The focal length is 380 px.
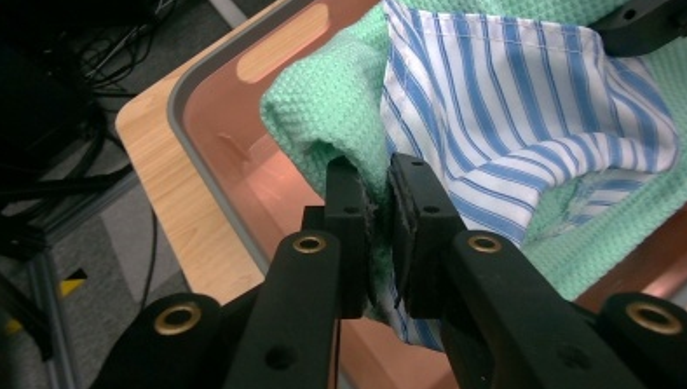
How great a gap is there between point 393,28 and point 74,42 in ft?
6.797

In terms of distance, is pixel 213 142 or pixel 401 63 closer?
pixel 401 63

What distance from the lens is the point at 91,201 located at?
4.251 feet

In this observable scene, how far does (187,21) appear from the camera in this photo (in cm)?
157.9

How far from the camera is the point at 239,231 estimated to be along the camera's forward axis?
19.0 cm

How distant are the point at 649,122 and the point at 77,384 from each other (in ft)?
4.573

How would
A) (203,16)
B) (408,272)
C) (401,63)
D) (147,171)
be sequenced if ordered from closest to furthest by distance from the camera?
(408,272) → (401,63) → (147,171) → (203,16)

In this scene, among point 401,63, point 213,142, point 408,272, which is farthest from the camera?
point 213,142

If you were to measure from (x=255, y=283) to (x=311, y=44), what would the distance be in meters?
0.186

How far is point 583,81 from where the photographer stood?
0.110m

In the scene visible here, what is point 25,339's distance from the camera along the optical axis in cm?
116.8

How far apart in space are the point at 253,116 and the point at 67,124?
1309mm

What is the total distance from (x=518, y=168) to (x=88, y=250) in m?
1.479

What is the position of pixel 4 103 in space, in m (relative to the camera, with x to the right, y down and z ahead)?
(-0.989, -0.264, 1.109)

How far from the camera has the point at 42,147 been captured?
4.167 ft

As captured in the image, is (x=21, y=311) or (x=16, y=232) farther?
(x=16, y=232)

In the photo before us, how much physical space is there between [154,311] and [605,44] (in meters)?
0.134

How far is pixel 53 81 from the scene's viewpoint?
118.1cm

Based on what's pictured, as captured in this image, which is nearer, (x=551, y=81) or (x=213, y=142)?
(x=551, y=81)

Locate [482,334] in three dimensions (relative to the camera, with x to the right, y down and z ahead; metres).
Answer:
(0.025, 0.025, 0.067)

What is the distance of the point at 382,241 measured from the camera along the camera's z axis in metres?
0.105

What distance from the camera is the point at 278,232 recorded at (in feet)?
0.881

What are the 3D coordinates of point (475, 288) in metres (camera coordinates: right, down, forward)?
(0.022, 0.016, 0.063)
